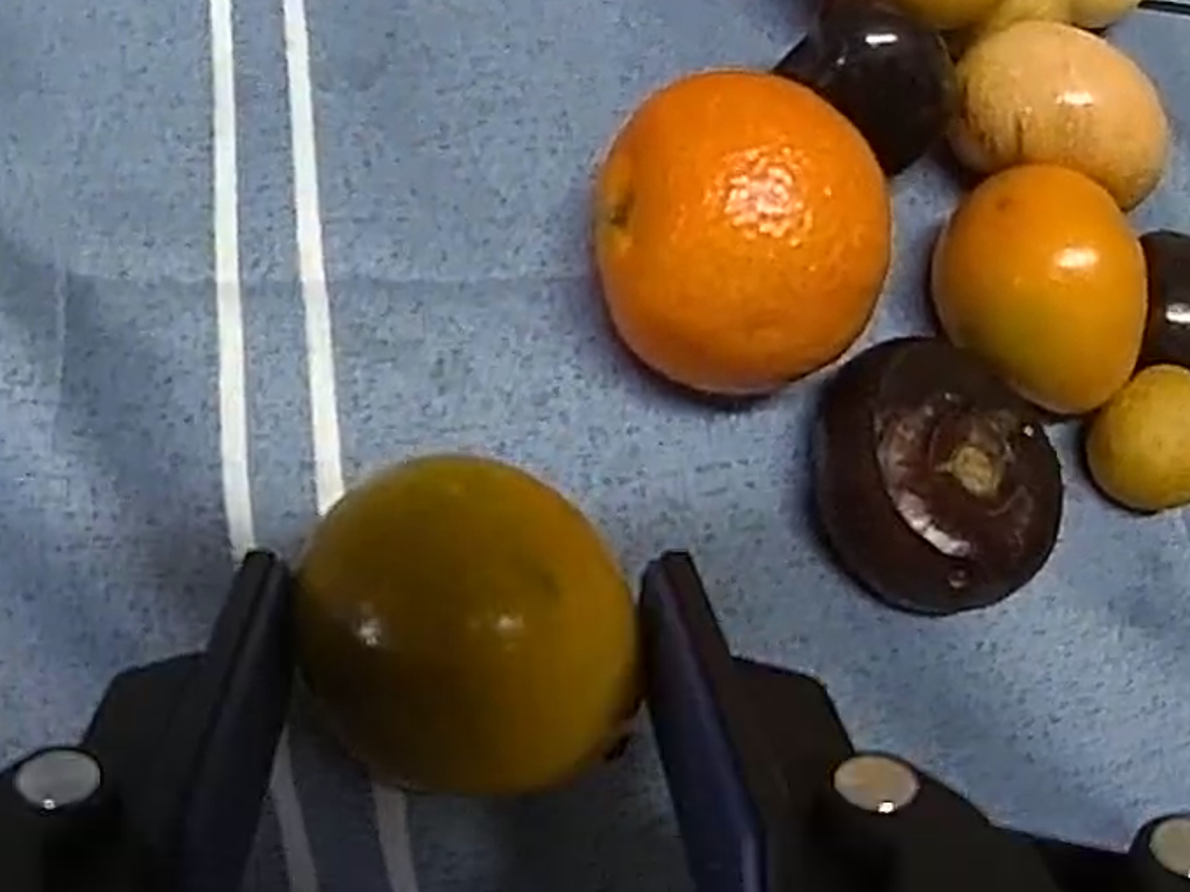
Relative to the dark brown fruit seen at [935, 475], is the camera's pointing error a rightward one? Format: JSON
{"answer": "no"}
Scanning the photo from the right edge inward, does the orange fruit seen at [740, 223] show up later than the dark brown fruit seen at [935, 475]? Format: JSON
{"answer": "yes"}
